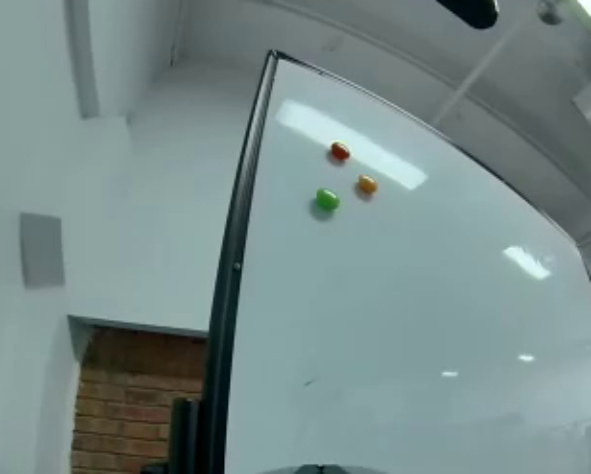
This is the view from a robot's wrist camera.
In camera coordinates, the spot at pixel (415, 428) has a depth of 21.9 cm.
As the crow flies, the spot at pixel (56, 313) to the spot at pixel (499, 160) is 295.8 cm.
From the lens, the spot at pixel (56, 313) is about 73.2 cm away.
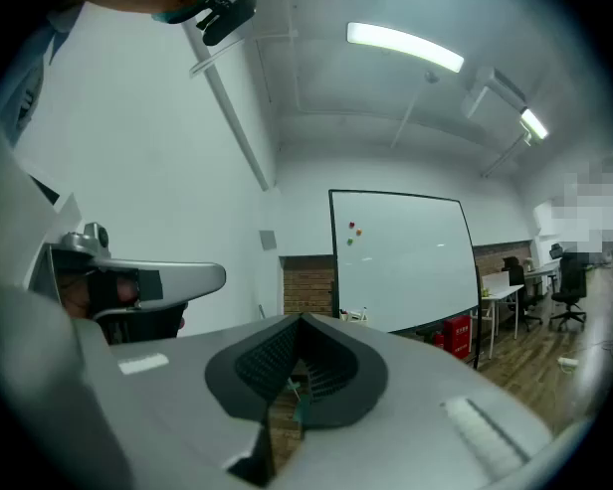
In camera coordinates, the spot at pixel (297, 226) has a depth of 161.2 cm.
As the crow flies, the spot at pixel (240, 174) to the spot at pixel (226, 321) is 103.0 cm.
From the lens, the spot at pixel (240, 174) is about 103.3 cm away.
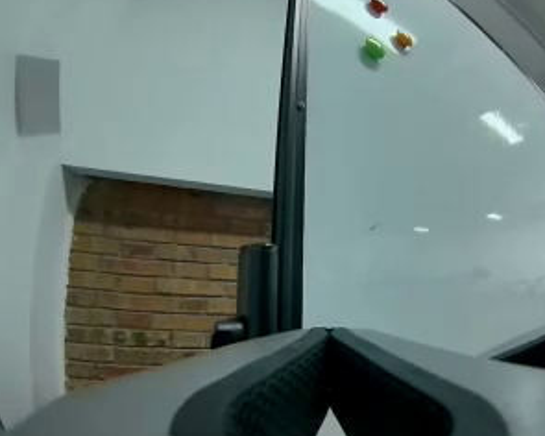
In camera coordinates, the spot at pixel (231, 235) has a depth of 104.1 cm.
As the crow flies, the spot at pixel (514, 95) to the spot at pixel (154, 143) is 103.7 cm.
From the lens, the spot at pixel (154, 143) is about 88.2 cm away.
